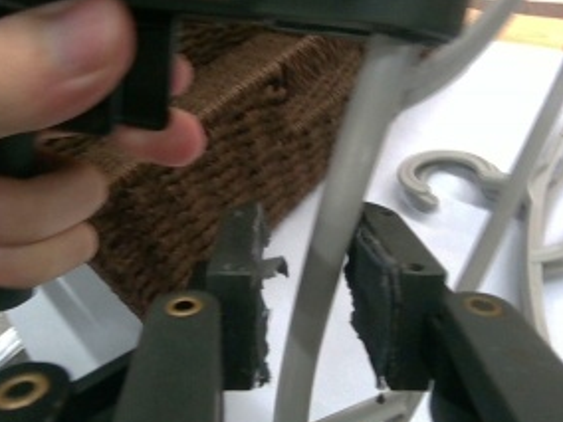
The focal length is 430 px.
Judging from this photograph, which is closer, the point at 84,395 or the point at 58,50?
the point at 84,395

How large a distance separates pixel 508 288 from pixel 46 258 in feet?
0.806

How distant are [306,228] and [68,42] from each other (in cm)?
24.9

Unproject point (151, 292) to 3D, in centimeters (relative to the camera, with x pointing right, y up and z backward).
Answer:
(-7.9, -5.0, -26.0)

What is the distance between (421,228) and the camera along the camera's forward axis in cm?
30.1

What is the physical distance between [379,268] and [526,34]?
1.489ft

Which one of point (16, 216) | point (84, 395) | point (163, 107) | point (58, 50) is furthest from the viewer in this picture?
point (163, 107)

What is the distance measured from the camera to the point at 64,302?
32.7 cm

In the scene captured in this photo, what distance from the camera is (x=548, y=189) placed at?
29.3 cm

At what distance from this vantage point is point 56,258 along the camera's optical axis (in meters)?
0.129

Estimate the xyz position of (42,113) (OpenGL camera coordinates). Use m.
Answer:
(-0.052, 0.021, -0.091)

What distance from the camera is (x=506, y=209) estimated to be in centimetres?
28.3

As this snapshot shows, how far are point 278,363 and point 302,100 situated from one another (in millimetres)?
168

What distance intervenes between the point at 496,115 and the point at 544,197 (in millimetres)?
109

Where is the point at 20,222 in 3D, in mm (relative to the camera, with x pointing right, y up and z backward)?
(-72, -3, -117)

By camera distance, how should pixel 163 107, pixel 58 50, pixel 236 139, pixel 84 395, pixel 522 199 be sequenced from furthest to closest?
pixel 522 199
pixel 236 139
pixel 163 107
pixel 58 50
pixel 84 395

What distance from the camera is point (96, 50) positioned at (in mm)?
90

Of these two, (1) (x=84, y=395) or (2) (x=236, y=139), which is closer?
(1) (x=84, y=395)

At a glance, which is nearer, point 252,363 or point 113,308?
point 252,363

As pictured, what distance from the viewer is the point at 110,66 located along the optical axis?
9.4cm

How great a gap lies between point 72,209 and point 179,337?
8.5 cm

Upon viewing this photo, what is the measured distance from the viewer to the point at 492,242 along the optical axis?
0.272 metres

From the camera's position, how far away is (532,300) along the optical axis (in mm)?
231
